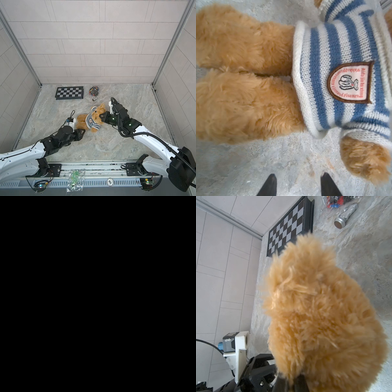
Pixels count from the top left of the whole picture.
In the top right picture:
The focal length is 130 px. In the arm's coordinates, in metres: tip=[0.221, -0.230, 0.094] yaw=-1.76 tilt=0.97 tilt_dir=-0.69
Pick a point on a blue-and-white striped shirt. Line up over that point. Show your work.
Blue-and-white striped shirt: pixel (338, 68)
Spot straight below the gripper: (254, 170)
Gap right in the image ≈ 0.019 m
Gap up in the image ≈ 0.077 m
Image right, in the arm's axes = (cos(yaw), sin(yaw)) = (cos(-1.76), sin(-1.76)) = (-0.188, -0.982)
Image up, in the arm's axes = (-sin(yaw), cos(yaw)) = (0.982, -0.188)
Move = gap right × image right + gap up × image up = 0.019 × (-0.188, -0.982) + 0.077 × (0.982, -0.188) = (0.072, -0.033) m
Target = tip + move = (0.221, -0.230) + (0.072, -0.033) = (0.293, -0.263) m
Length of the move = √(0.072² + (-0.033)²) = 0.079 m
Lined up before the move (within 0.02 m)? 0.079 ≥ 0.02, so no
